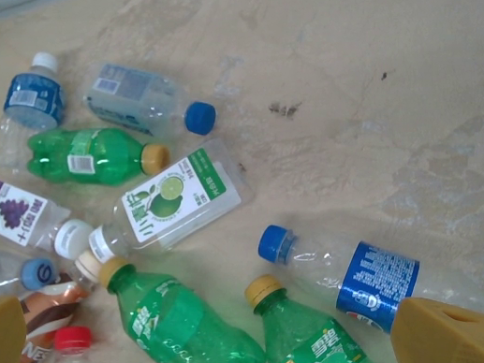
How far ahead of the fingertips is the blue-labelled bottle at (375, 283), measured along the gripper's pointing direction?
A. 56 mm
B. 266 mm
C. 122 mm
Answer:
C
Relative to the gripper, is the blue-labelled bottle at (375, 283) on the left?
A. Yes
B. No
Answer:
B
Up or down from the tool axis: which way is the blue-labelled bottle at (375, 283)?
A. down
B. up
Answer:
A
